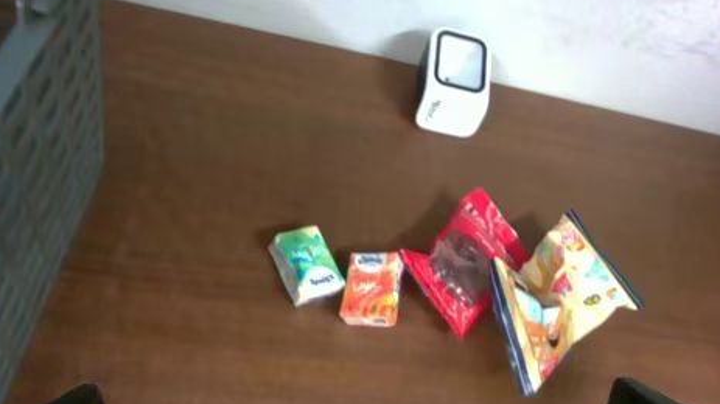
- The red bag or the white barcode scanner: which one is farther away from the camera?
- The white barcode scanner.
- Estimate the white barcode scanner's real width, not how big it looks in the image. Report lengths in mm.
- 94 millimeters.
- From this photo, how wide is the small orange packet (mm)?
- 53 millimeters.
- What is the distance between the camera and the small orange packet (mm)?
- 502 millimeters.
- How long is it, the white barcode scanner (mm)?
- 139 millimeters.
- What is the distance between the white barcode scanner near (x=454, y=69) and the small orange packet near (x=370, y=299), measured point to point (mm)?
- 348 millimeters.
